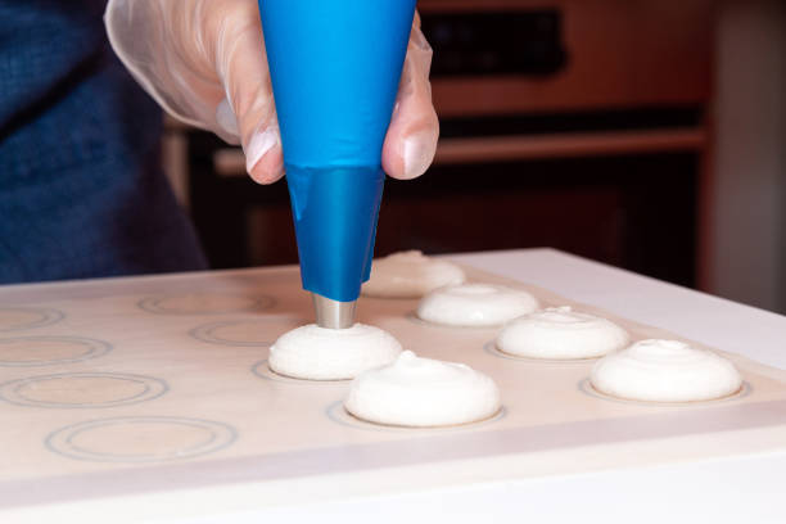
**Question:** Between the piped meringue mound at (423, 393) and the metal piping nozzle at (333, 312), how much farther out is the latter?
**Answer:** 6.6 cm.

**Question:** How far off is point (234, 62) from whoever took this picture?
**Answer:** 53.3 cm.

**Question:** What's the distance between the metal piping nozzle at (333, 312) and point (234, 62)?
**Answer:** 9.7 cm.

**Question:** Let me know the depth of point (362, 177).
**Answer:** 45.9 cm.

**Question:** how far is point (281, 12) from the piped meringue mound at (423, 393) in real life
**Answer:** 11.3 cm.

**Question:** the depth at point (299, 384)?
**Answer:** 46.9 cm.

